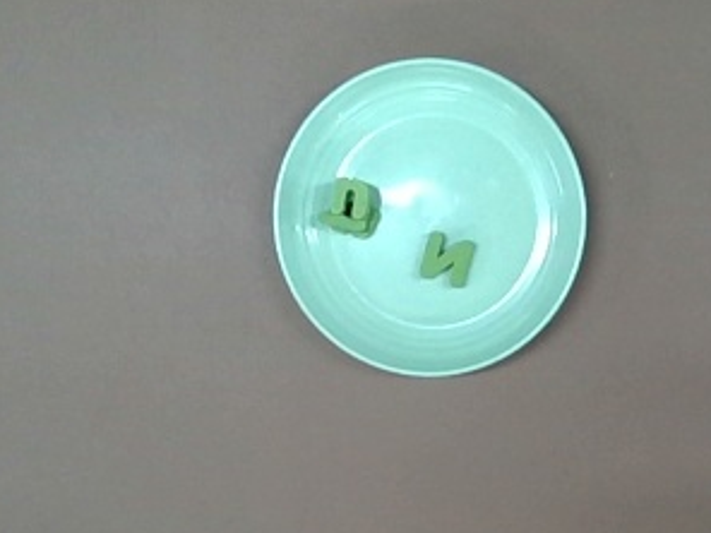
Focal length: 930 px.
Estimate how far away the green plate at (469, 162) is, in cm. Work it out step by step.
Actual size ≈ 19.8 cm
Edges: (429, 61), (429, 375)
Size in the image = 375 − 61 = 314 px
Depth = focal length × actual size ÷ size in the image = 930 × 19.8 ÷ 314 = 58.6 cm
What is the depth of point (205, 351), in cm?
63.6
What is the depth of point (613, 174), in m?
0.604
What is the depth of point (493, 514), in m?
0.642
